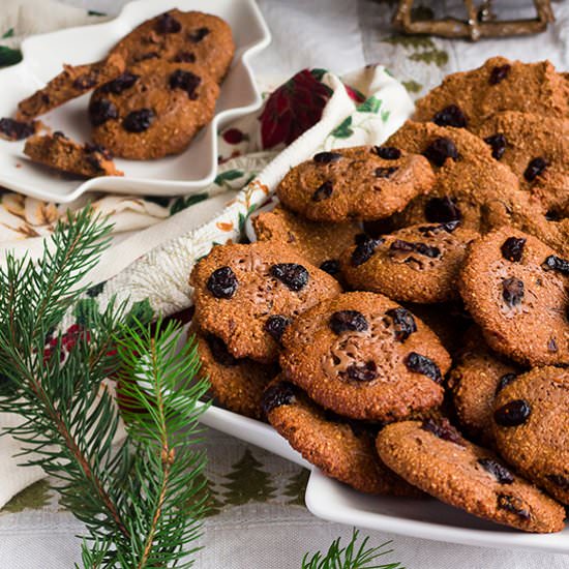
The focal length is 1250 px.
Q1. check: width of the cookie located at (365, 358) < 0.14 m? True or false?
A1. True.

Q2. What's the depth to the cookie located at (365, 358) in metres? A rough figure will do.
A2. 0.48 m.

